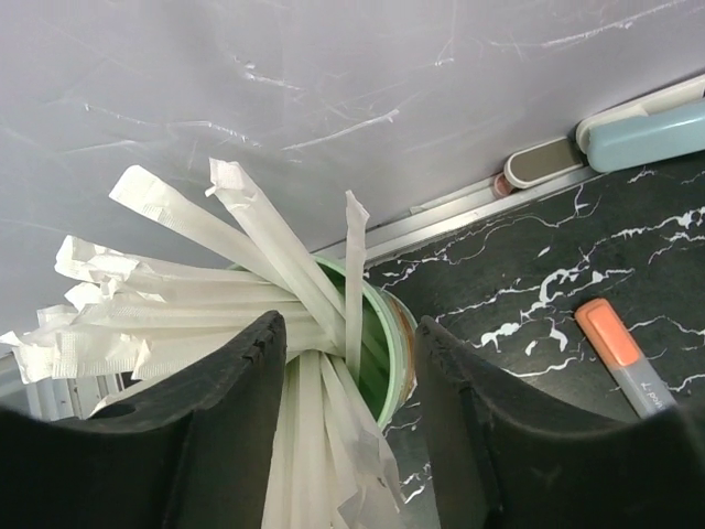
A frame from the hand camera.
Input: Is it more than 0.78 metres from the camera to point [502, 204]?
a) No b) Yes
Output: a)
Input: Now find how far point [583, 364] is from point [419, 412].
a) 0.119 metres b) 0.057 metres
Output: a)
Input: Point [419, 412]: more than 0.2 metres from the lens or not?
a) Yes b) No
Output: a)
